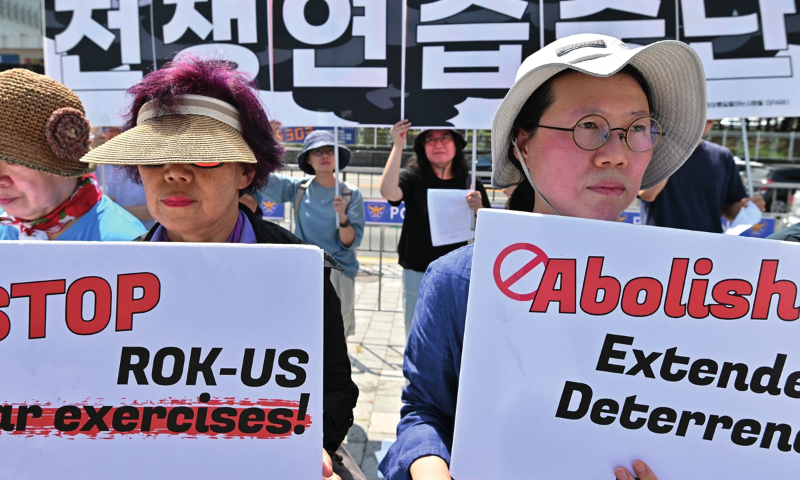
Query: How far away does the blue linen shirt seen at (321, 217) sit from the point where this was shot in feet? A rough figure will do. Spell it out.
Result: Eleven feet
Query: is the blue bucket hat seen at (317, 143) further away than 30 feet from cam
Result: No
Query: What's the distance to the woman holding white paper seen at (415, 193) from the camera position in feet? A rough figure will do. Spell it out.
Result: Ten feet
